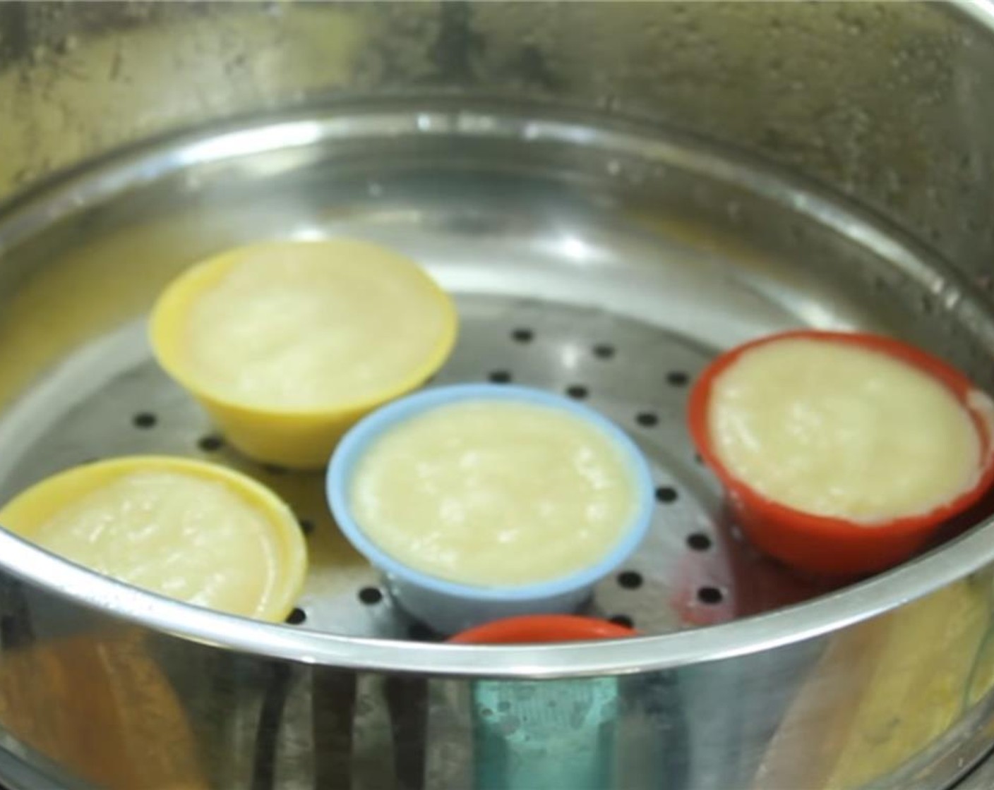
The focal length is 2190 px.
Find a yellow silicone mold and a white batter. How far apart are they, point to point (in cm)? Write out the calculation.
Yellow silicone mold: at (294, 420), depth ≈ 47.9 cm
White batter: at (494, 494), depth ≈ 47.3 cm
Gap across the image ≈ 4.7 cm
Depth gap = 47.9 - 47.3 = 0.6 cm
Straight-line distance = √(gap across the image² + depth gap²) = √(4.7² + 0.6²) = 4.7 cm
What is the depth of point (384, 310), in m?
0.521
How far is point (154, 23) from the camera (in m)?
0.532
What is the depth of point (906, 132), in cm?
51.8
